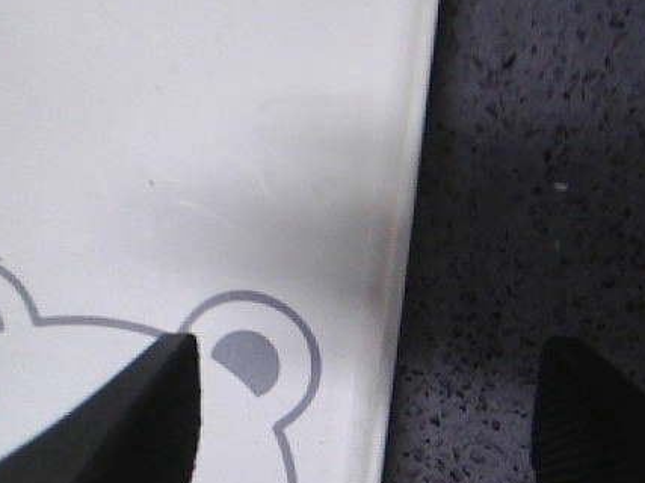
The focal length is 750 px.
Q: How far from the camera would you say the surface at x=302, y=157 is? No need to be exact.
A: 18 cm
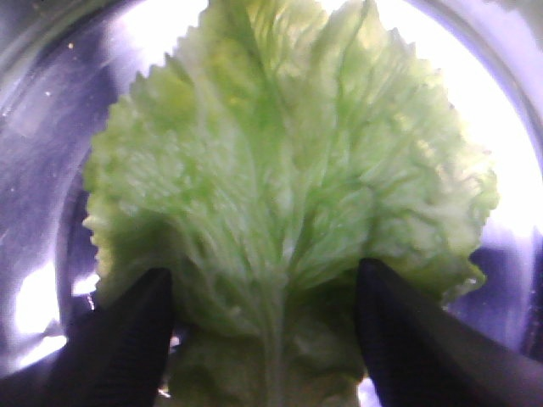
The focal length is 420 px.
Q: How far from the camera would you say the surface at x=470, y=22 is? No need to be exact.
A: 12 cm
